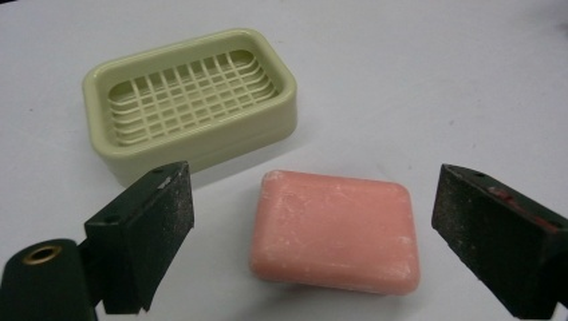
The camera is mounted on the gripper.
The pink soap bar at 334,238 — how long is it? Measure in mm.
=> 73 mm
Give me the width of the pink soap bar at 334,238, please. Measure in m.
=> 0.051 m
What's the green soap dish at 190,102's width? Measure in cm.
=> 11.9 cm
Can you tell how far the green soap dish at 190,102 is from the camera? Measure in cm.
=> 19.1 cm
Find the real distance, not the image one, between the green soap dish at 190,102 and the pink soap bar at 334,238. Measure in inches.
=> 5.0 in
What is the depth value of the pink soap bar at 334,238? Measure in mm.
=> 129 mm
